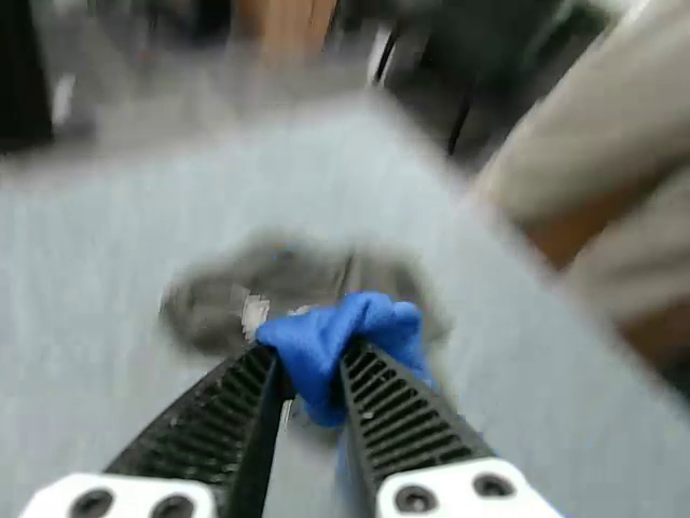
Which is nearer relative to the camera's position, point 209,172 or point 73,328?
point 73,328

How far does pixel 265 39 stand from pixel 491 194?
1.572m

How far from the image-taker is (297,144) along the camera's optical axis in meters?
0.667

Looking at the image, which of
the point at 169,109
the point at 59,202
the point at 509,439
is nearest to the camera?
the point at 509,439

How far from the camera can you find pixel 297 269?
20.26 inches

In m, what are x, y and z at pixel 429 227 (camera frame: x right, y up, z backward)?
(0.120, 0.033, -0.602)

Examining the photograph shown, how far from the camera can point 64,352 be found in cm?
42.2

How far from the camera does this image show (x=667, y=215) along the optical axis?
2.192 ft

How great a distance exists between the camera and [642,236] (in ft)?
2.326

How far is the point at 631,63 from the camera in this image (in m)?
0.595

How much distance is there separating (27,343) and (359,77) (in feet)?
6.322

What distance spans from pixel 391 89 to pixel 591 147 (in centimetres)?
148.5

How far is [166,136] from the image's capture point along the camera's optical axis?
1.640m

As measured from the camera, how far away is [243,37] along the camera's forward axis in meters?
2.139

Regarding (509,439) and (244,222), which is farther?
(244,222)

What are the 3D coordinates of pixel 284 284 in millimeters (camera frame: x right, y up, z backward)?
(-49, -31, -494)

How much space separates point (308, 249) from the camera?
54.5 cm

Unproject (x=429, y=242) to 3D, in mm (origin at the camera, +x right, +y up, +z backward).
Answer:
(117, 14, -586)

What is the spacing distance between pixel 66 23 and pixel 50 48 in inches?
7.86

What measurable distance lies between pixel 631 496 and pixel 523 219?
47.5 cm

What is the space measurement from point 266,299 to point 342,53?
78.38 inches

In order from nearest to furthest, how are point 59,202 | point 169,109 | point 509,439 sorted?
point 509,439 < point 59,202 < point 169,109

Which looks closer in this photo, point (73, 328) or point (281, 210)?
point (73, 328)
